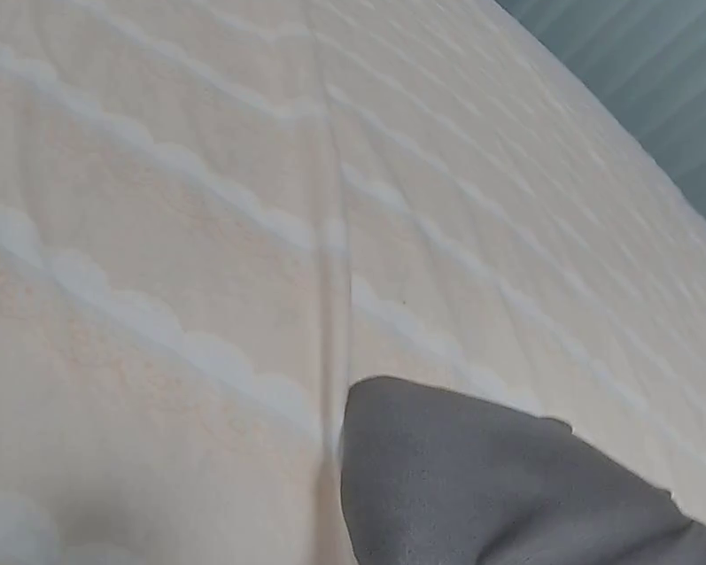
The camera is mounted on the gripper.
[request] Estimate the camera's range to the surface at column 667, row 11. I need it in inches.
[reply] Approximately 44.6 inches.
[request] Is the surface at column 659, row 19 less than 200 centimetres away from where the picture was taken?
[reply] Yes
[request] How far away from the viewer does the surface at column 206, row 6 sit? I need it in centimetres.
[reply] It's 28.7 centimetres away.
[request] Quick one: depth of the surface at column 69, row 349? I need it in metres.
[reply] I'd say 0.131 metres.
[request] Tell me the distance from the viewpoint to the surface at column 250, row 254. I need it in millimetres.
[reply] I'd say 189 millimetres.
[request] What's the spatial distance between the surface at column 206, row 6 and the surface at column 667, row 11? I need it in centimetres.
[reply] Roughly 148.2 centimetres.
